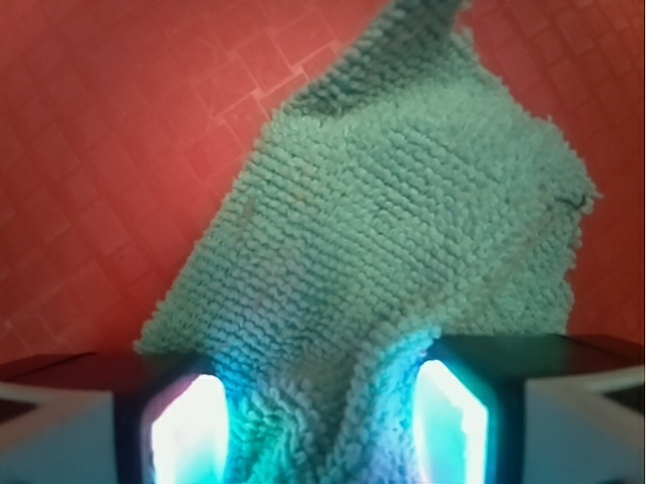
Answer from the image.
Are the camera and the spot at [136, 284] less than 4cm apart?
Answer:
No.
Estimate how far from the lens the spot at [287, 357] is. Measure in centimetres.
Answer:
7.2cm.
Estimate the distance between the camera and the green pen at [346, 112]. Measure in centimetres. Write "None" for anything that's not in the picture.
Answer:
None
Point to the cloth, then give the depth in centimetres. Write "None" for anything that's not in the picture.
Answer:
[404, 223], 6.9cm
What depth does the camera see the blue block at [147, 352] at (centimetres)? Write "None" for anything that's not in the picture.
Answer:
None
